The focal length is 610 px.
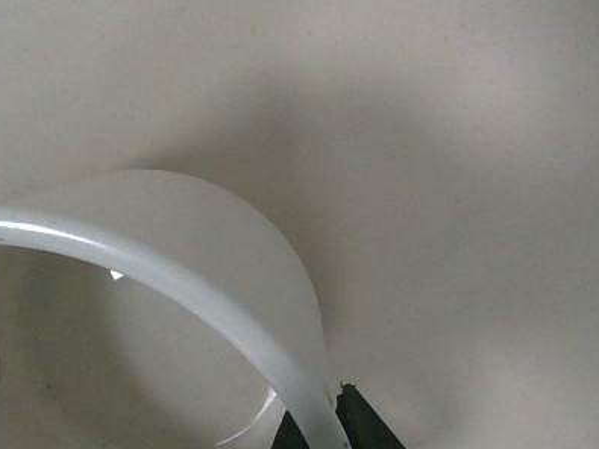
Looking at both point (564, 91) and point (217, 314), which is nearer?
point (217, 314)

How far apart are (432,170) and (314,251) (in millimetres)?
41

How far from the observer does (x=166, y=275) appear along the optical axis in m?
0.067

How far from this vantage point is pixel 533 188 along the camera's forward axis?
183mm

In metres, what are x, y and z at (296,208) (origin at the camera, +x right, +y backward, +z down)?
(-0.001, -0.174, -0.004)

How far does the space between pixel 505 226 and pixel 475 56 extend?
5.0cm

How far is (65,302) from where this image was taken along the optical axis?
0.514ft

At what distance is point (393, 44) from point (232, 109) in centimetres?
4.8

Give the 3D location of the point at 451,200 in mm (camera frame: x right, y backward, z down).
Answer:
(44, -180, -7)

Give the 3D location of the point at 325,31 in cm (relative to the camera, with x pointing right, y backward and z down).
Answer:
(0.7, -17.1, -5.3)

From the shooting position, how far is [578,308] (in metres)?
0.189

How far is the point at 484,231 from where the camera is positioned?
7.19 inches

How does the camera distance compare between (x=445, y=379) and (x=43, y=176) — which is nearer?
(x=43, y=176)

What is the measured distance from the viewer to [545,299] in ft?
0.615

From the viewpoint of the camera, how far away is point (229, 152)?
16.9cm

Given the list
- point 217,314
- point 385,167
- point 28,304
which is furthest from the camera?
point 385,167

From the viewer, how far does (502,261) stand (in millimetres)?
184

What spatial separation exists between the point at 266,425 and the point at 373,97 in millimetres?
97

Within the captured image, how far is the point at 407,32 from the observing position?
0.174m

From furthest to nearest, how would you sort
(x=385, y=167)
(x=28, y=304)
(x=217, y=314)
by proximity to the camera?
(x=385, y=167) → (x=28, y=304) → (x=217, y=314)

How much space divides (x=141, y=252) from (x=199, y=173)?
10.2cm

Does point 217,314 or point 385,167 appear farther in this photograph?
point 385,167
